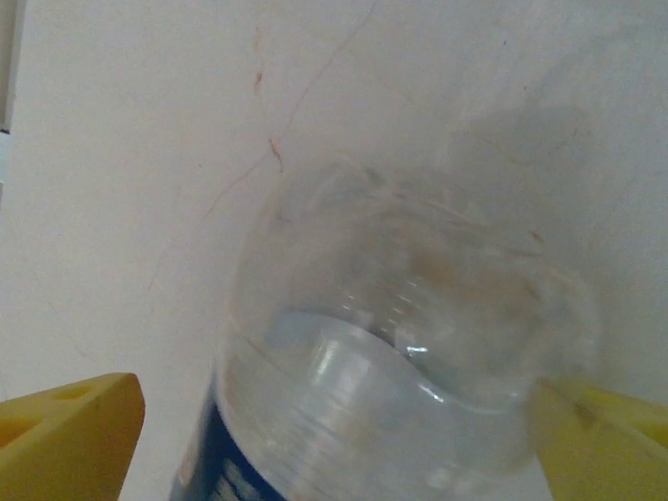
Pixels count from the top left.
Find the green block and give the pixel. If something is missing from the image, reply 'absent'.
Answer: absent
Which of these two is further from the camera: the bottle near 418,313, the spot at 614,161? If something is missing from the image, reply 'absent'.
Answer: bottle near 418,313
